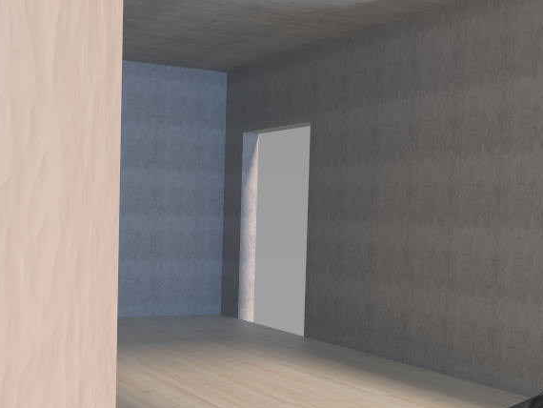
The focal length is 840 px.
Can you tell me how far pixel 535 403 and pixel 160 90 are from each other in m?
7.86

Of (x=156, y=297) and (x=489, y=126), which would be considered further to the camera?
(x=156, y=297)

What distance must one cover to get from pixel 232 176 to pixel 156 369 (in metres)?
3.77

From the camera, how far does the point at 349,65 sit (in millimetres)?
7563

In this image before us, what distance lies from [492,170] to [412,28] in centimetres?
151

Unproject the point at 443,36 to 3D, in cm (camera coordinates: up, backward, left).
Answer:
(125, -644, -129)

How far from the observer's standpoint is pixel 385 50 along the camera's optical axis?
7096mm

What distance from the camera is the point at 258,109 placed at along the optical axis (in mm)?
9069

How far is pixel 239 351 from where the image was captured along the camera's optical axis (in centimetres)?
708

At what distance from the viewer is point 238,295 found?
9351mm

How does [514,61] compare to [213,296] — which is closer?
[514,61]

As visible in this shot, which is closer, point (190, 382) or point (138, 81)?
point (190, 382)

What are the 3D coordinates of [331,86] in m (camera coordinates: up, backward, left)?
(1.07, -7.80, -0.55)

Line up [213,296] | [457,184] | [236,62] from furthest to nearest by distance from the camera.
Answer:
1. [213,296]
2. [236,62]
3. [457,184]

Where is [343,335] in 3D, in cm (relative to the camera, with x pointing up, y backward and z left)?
(-117, -748, -64)

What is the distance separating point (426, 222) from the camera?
6.53m

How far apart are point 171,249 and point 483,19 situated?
15.2 feet

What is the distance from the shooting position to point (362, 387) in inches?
224

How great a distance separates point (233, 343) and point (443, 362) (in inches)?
80.1

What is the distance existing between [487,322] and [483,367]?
0.32 metres

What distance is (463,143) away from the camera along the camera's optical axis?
20.3 ft

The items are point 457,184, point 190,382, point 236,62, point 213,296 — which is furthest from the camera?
point 213,296

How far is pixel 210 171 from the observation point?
968 centimetres
